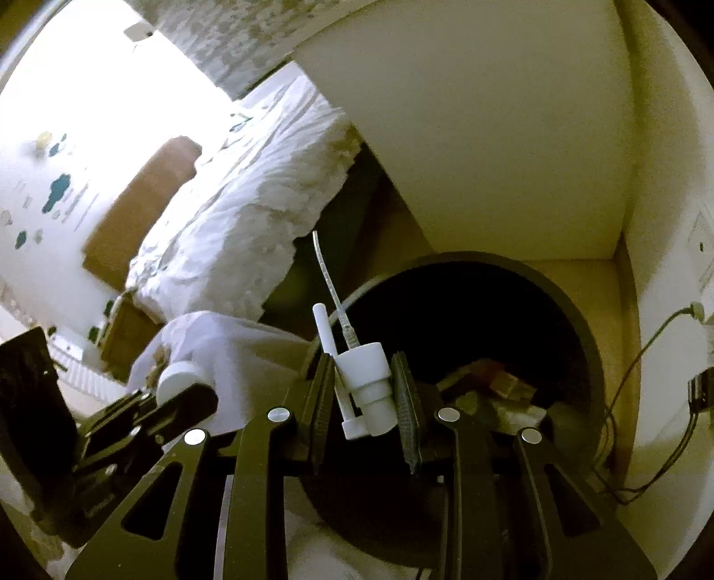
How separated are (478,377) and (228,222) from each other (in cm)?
65.8

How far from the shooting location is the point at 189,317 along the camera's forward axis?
361mm

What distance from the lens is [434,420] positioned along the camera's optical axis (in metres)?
0.077

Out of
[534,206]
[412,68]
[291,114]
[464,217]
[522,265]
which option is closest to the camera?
[522,265]

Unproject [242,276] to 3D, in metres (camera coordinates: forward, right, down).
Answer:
(0.582, -0.262, -0.049)

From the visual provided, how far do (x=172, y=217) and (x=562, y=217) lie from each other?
2.315 m

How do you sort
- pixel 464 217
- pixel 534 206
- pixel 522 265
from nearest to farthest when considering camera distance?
pixel 522 265, pixel 534 206, pixel 464 217

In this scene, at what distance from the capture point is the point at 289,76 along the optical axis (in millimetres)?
1346

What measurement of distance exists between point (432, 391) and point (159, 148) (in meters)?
2.968

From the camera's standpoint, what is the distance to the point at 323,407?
8.7 centimetres

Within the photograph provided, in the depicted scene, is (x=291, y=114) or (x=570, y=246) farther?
(x=291, y=114)

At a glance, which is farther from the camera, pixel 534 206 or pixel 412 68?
pixel 534 206

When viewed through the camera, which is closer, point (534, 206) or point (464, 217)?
point (534, 206)

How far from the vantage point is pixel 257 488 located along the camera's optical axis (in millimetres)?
51

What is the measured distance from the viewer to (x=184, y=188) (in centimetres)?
189.2

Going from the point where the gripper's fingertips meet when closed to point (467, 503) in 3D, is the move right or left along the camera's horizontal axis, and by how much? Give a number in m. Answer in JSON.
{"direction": "right", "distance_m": 0.023}

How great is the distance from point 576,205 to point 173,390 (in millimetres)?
711

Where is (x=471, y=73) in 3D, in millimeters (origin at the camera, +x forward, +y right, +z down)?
(303, 178, -356)

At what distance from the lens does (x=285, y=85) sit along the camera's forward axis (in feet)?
4.593

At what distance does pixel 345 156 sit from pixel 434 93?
0.491 m

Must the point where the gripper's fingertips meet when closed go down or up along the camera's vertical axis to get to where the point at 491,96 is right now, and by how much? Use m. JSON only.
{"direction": "up", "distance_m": 0.370}

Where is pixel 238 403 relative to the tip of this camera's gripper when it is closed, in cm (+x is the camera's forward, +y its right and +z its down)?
(8.4, -10.6, 5.6)

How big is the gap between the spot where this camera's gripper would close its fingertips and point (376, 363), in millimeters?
20

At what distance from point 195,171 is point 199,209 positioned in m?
1.304

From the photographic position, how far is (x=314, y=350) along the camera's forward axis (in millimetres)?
281

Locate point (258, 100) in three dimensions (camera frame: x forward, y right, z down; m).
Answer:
(1.604, -0.766, -1.502)

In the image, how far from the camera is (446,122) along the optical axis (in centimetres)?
41.0
